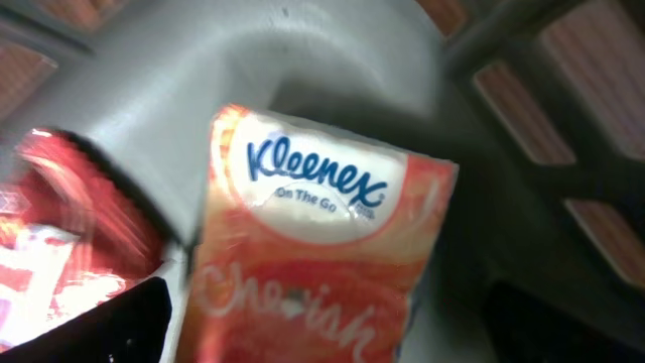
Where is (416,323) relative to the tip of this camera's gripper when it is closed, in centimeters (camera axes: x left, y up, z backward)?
(-2.9, -0.9, -0.2)

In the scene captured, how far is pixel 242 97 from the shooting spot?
0.311 ft

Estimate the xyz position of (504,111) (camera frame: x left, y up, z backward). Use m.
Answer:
(-0.044, 0.017, -0.079)

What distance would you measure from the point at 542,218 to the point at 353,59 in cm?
6.6

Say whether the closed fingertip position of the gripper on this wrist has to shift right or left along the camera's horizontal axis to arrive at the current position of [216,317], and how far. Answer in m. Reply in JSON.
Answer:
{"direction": "left", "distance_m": 0.023}

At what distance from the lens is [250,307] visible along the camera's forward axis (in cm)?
7.2

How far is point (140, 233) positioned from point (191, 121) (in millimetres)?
36

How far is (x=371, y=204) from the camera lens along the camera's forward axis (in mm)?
67

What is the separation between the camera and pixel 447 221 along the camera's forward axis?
0.092m

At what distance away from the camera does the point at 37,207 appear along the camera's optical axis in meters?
0.090

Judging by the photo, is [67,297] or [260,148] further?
[67,297]

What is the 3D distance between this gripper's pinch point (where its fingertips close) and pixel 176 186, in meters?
0.055

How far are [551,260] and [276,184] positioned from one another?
0.078 metres

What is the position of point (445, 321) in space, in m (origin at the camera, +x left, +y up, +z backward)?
(-0.036, -0.041, -0.096)

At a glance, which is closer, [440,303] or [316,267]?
[316,267]

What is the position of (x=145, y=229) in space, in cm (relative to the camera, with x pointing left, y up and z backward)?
(5.3, -1.4, -9.6)

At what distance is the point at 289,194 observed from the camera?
68 mm

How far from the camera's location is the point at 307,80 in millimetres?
93

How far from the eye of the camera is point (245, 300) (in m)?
0.072

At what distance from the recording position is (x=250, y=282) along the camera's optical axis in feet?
0.234

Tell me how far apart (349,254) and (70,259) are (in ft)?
0.254

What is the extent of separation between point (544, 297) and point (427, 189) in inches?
2.23

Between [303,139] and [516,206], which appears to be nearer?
[303,139]
